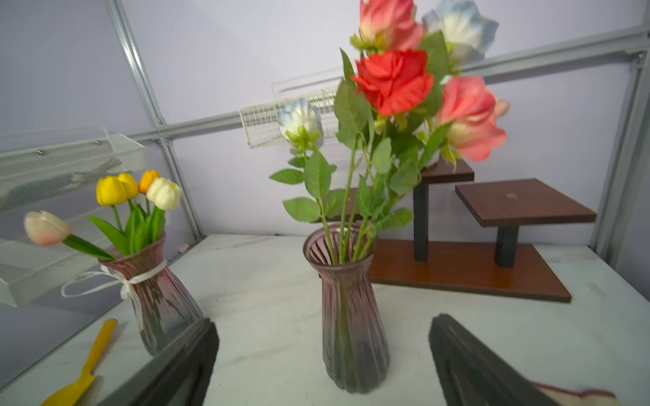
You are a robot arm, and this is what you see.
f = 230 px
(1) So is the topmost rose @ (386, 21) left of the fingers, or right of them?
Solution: right
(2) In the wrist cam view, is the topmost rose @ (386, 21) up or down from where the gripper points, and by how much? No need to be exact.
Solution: up by 14 cm
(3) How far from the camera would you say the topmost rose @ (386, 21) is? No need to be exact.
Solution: 25 cm
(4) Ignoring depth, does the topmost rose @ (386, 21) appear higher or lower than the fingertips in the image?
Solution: higher
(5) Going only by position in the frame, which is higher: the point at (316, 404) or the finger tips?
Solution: the finger tips
